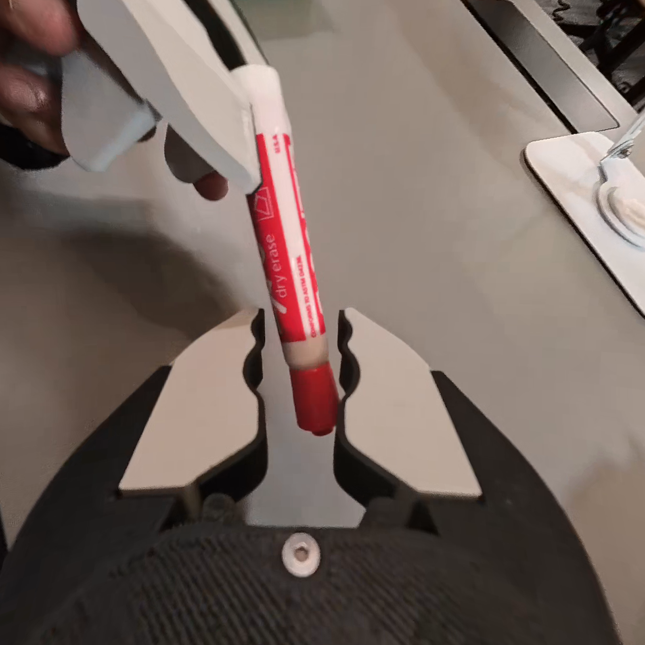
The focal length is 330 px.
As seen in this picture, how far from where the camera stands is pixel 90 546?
51mm

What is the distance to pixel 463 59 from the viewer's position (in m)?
0.40

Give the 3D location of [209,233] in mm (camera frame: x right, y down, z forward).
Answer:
(-75, -58, 210)

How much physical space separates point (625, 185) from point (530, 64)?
0.20m

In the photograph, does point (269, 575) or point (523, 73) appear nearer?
point (269, 575)

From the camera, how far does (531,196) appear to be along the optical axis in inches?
13.28

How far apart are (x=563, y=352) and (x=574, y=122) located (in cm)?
33.4

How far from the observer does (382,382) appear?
9.1 cm

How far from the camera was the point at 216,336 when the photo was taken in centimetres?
10.5

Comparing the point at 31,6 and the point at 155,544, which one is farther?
the point at 31,6

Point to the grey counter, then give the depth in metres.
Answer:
[419, 152], 0.310 metres

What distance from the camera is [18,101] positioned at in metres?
0.12

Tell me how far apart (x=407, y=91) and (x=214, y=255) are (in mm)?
281

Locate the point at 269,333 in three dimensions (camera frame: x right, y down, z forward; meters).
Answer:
(-0.034, 0.007, 0.197)

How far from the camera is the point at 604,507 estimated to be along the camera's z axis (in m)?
0.23

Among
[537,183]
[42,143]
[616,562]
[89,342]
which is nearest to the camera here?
[42,143]

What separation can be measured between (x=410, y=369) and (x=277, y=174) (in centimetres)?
7.1

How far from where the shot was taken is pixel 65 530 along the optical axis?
0.05m
